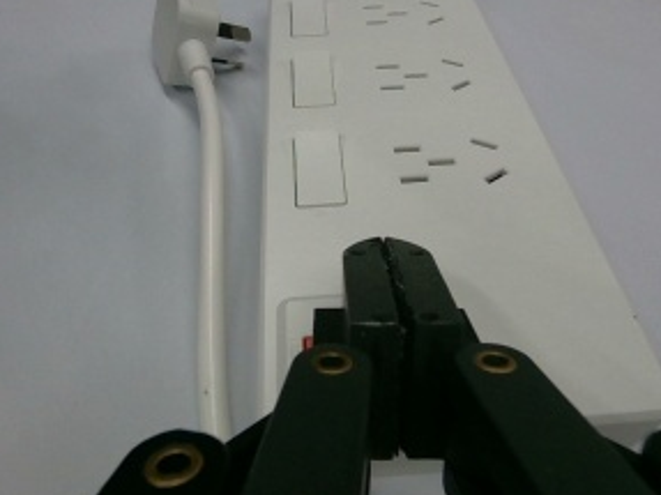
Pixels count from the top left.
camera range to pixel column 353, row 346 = 7.6 centimeters
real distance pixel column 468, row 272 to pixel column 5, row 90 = 21.0 centimeters
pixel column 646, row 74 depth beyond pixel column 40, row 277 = 5.8 centimeters
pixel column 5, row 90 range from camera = 21.5 centimeters
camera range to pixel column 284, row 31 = 19.1 centimeters
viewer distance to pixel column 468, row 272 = 11.9 centimeters
